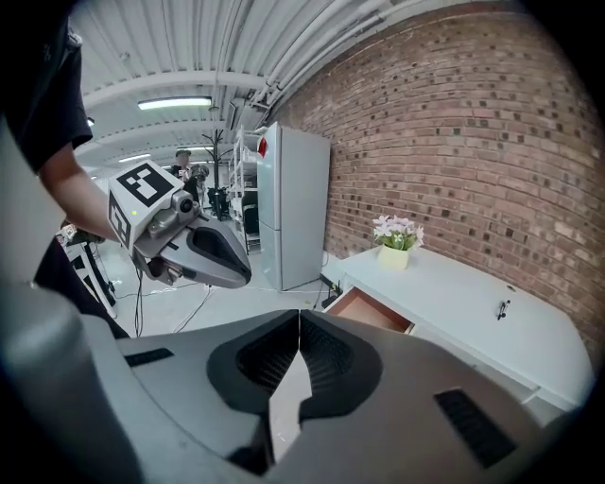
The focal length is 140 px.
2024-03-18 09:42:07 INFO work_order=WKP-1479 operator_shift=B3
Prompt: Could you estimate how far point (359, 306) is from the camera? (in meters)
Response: 0.63 m from the camera.

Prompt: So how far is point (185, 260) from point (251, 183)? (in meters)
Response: About 2.88 m.

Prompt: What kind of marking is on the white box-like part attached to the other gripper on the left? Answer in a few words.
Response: Black-and-white square fiducial markers

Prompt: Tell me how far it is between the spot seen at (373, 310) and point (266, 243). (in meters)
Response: About 1.18 m apart.

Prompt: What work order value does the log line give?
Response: The work order in the log line is WKP-1479.

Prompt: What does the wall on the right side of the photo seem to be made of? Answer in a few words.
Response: Reddish-brown bricks

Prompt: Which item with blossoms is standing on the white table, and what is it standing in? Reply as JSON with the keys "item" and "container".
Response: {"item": "pale pink flowers", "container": "light yellow pot"}

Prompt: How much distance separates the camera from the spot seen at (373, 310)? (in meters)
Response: The spot seen at (373, 310) sits about 0.59 m away.

